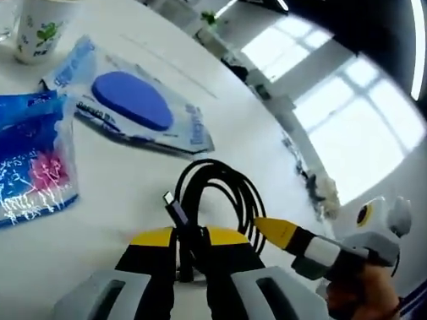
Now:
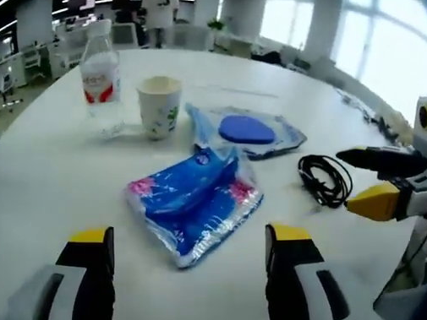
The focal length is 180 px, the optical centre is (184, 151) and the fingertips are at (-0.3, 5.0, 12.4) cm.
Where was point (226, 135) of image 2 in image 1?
[96, 90]
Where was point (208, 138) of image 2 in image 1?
[70, 83]
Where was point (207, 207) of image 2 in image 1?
out of view
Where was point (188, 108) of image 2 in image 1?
[79, 41]
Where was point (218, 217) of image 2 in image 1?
out of view
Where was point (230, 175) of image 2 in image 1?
[43, 138]
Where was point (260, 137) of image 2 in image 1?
[147, 116]
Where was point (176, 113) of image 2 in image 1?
[52, 34]
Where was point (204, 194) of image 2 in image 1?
out of view
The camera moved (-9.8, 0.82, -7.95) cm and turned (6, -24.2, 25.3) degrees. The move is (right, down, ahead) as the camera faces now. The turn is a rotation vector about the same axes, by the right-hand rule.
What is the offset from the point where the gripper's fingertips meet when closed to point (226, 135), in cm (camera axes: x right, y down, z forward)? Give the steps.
In image 1: (96, 90)
Lens distortion: too large to triangulate
Estimated depth ≈ 27.9 cm
Right of the camera = (x - centre x) * depth / focal length = (226 - 184) * 27.9 / 180 = 6.5 cm
Down from the camera = (y - centre y) * depth / focal length = (135 - 151) * 27.9 / 180 = -2.5 cm
From the fingertips = (right, down, depth) - fingertips = (6.5, -2.5, 27.9) - (-0.3, 5.0, 12.4) = (6.8, -7.5, 15.5) cm
Would closing now pinch that exact spot? no
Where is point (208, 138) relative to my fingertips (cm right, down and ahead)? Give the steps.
In image 1: (70, 83)
Lens distortion: too large to triangulate
Estimated depth ≈ 27.4 cm
Right of the camera = (x - centre x) * depth / focal length = (208 - 184) * 27.4 / 180 = 3.7 cm
Down from the camera = (y - centre y) * depth / focal length = (138 - 151) * 27.4 / 180 = -2.0 cm
From the fingertips = (right, down, depth) - fingertips = (3.7, -2.0, 27.4) - (-0.3, 5.0, 12.4) = (4.0, -7.0, 15.0) cm
Would closing now pinch that exact spot? no
